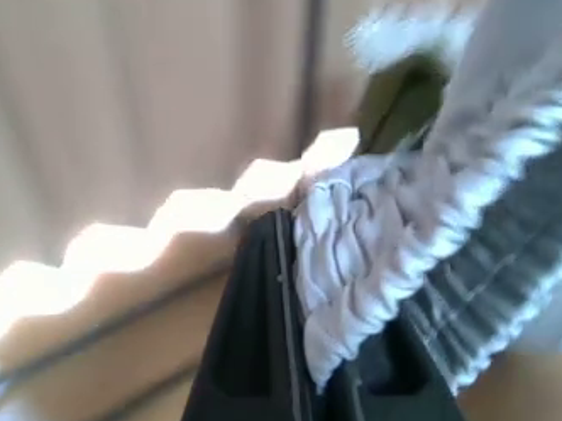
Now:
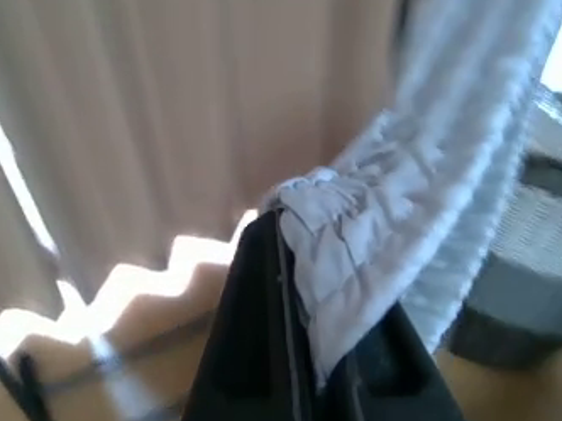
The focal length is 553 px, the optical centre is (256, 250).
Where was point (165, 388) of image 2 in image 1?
[57, 419]
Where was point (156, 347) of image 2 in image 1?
[44, 366]
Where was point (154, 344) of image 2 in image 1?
[42, 362]
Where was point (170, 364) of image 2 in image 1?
[62, 386]
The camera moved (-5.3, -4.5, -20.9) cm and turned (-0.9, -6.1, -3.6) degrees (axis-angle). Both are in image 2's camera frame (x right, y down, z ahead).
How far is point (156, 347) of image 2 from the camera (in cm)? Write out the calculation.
Same point in image 1: (44, 366)
Lens distortion: small
Corrected for the turn = (44, 366) rotated by (0.9, 6.1, 3.6) degrees = (103, 342)
Disparity in x = 103 − 156 = -53 px
Pixels from centre = 103 − 256 = -153 px
Depth = (focal length × move right − pixels from centre × move ahead) / disparity = (553 × (-5.3) − (-153) × (-20.9)) / (-53) = (-2930.9 − 3197.7) / (-53) = -6128.6 / (-53) = 115.6 cm
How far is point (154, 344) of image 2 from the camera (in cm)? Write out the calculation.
Same point in image 1: (42, 362)
Lens distortion: small
Corrected for the turn = (42, 362) rotated by (0.9, 6.1, 3.6) degrees = (102, 338)
Disparity in x = 102 − 154 = -52 px
Pixels from centre = 102 − 256 = -154 px
Depth = (focal length × move right − pixels from centre × move ahead) / disparity = (553 × (-5.3) − (-154) × (-20.9)) / (-52) = (-2930.9 − 3218.6) / (-52) = -6149.5 / (-52) = 118.3 cm
